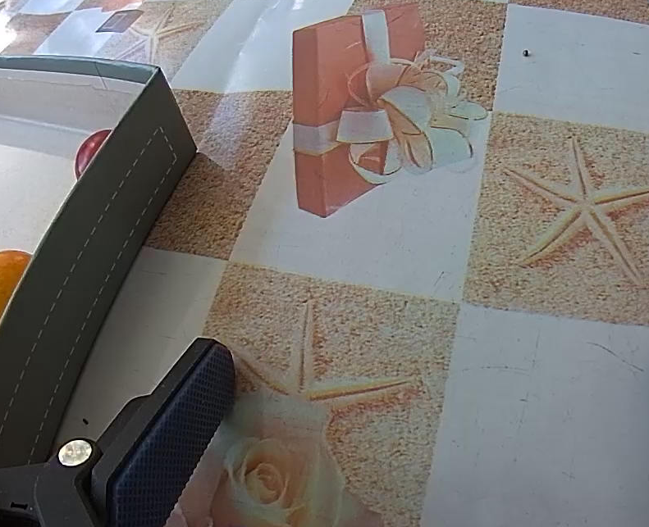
Find the depth of point column 314, row 91. Round it. Answer in a sentence. Answer: It's about 16 centimetres away.
Point column 480, row 72 is it farther from camera than point column 345, row 262? Answer: Yes.
Compared to point column 622, row 374, how much farther from the lens is point column 547, row 184? Round it. Tell me briefly. Answer: Something like 3 centimetres.
Q: distance between point column 480, row 72 and point column 246, row 320? Round it. Tell me briefly. Answer: 11 centimetres or so.
Checking: how far is point column 246, row 320 from my camera right now? Round it. Answer in a sentence. Answer: Its depth is about 13 centimetres.
Tell me the distance from the viewpoint to point column 342, row 323. Round it. Tell me briefly. Answer: Roughly 12 centimetres.
How far off is point column 342, row 323 from point column 314, row 91? Round it. Answer in a sentence. Answer: They're about 8 centimetres apart.
